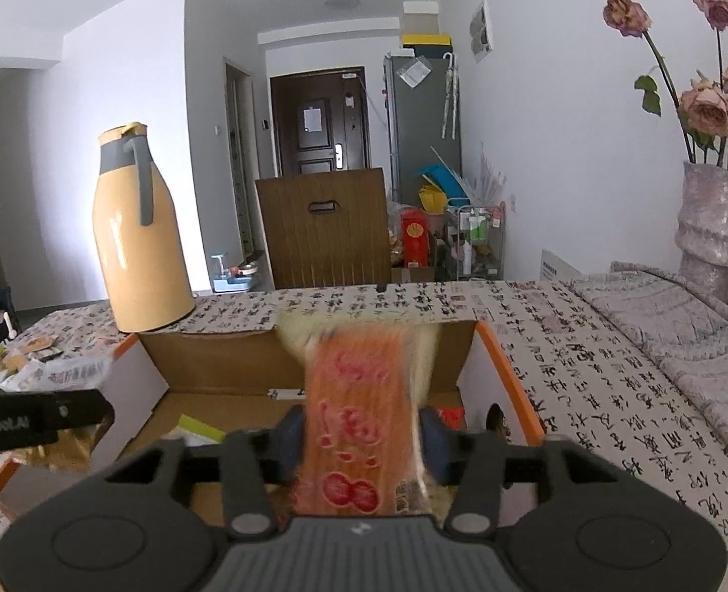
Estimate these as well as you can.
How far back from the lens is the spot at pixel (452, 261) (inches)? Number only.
79.6
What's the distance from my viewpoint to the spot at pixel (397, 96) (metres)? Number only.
2.654
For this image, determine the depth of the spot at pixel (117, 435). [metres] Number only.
0.254
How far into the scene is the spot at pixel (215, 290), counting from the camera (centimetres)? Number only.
274.2
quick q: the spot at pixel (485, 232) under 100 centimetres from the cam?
no
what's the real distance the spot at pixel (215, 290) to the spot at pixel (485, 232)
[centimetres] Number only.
200.6
